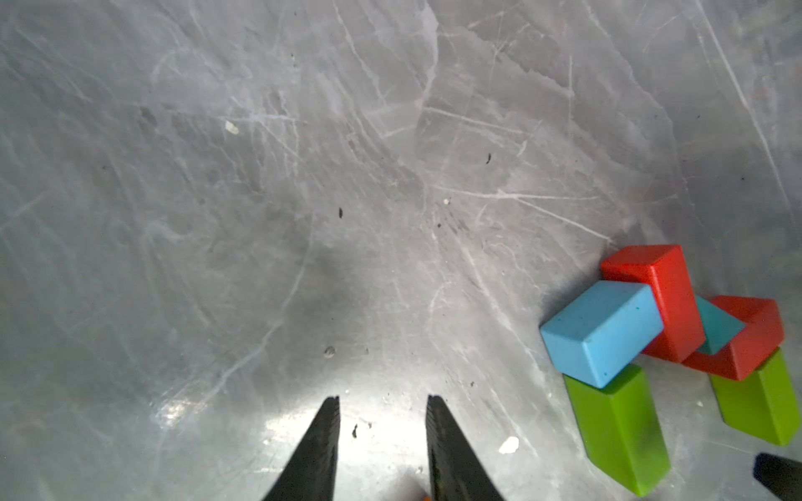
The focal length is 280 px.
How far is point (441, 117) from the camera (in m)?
0.15
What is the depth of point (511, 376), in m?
0.16
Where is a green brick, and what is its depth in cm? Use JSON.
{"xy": [616, 416], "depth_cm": 14.9}
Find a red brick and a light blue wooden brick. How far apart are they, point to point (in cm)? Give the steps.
Red brick: at (653, 265), depth: about 15.8 cm
Light blue wooden brick: at (597, 335), depth: about 14.6 cm
Offset in the image plane: about 5.3 cm
Depth offset = 15.8 - 14.6 = 1.2 cm
Straight-line distance = sqrt(offset in the image plane^2 + depth offset^2) = sqrt(5.3^2 + 1.2^2) = 5.4 cm
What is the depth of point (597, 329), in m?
0.15
